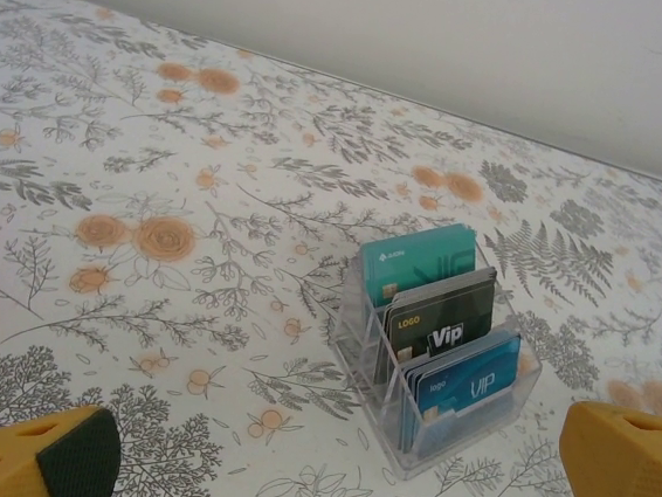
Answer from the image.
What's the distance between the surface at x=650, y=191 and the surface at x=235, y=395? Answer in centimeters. 59.5cm.
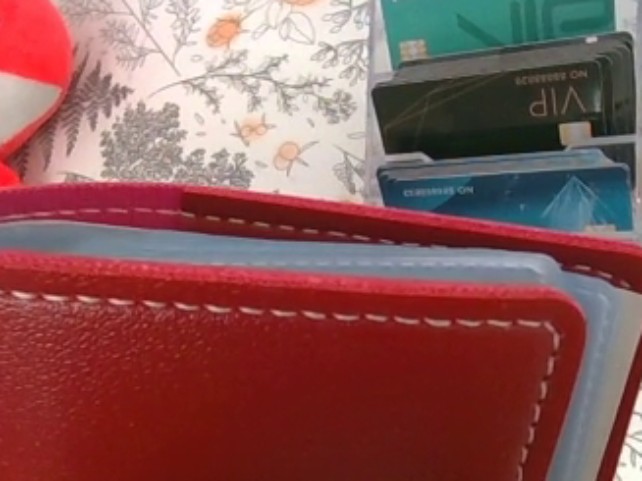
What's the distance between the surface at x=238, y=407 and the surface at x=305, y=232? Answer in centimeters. 2.3cm.
